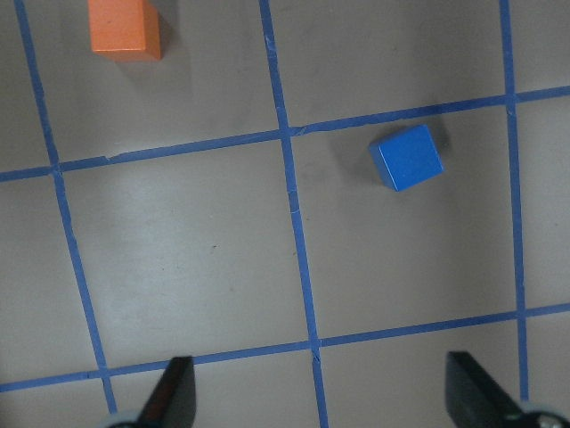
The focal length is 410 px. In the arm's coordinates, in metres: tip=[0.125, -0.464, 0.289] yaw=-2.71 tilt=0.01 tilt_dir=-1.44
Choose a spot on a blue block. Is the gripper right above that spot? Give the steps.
Blue block: at (406, 158)
Where the gripper would land: (298, 238)
Offset right in the picture: about 0.102 m
Offset up in the picture: about 0.084 m
Picture right, in the arm's axes = (cos(yaw), sin(yaw)) = (cos(-2.71), sin(-2.71)) = (-0.908, -0.418)
Picture up, in the arm's axes = (-sin(yaw), cos(yaw)) = (0.418, -0.908)
Move = offset right * picture right + offset up * picture up = 0.102 * (-0.908, -0.418) + 0.084 * (0.418, -0.908) = (-0.058, -0.119) m
Target = tip + move = (0.125, -0.464) + (-0.058, -0.119) = (0.067, -0.583) m
Distance to move = sqrt((-0.058)^2 + (-0.119)^2) = 0.132 m
Lined up (within 0.02 m)? 0.132 >= 0.02, so no
